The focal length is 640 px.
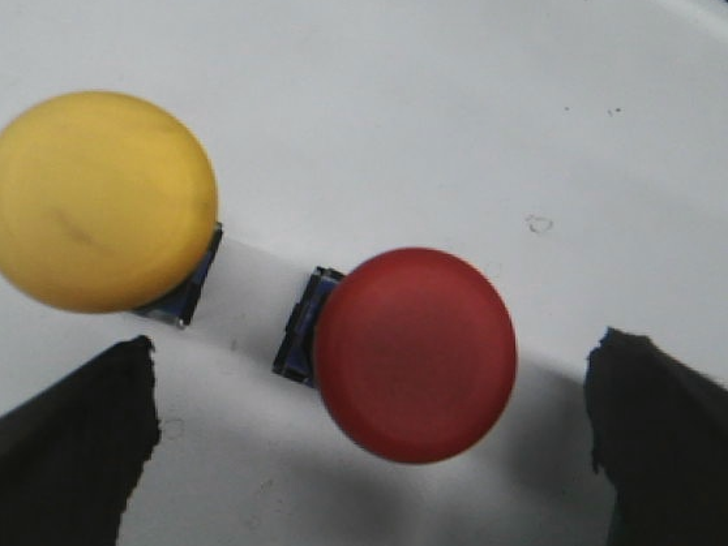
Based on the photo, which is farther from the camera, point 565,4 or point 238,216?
point 565,4

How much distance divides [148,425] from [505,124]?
0.504 ft

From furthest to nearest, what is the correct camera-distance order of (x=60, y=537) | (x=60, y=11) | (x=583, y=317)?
1. (x=583, y=317)
2. (x=60, y=11)
3. (x=60, y=537)

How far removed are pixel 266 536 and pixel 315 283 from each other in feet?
0.225

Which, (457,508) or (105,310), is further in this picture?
(457,508)

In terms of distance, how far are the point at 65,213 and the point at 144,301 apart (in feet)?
0.063

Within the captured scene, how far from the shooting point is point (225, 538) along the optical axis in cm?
17.4

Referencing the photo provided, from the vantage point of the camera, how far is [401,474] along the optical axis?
18.7 centimetres

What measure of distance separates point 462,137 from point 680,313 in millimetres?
95

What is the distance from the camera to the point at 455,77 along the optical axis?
209 millimetres

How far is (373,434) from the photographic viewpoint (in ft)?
0.371

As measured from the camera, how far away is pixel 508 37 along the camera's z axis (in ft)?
0.709

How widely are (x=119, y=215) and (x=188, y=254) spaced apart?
13 mm

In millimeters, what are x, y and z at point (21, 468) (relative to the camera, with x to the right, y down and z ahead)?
(-37, 21, 72)

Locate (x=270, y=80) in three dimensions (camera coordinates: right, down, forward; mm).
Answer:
(-29, -59, 194)

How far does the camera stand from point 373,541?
7.20 inches

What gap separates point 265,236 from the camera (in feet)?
0.615

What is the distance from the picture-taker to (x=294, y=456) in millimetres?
181

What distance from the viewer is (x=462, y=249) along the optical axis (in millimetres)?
201

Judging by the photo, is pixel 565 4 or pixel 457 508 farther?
pixel 565 4

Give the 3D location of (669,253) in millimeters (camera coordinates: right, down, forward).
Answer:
(105, -7, 219)

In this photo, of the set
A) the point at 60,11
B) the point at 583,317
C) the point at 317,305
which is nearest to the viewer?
the point at 317,305
